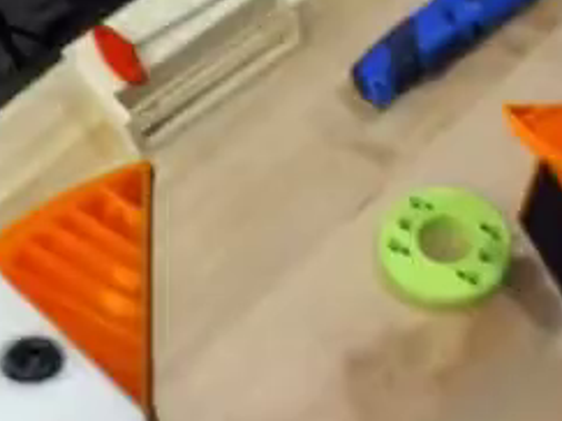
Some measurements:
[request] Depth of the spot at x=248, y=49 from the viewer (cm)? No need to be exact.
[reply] 73 centimetres.
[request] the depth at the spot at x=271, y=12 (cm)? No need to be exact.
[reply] 72 centimetres.
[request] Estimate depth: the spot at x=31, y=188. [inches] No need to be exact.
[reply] 28 inches.
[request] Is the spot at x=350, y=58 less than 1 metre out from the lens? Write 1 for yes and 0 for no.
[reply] 1
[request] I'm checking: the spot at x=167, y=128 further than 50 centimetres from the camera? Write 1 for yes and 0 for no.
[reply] 1
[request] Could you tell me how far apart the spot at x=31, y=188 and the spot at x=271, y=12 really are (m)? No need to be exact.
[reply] 0.26 metres.
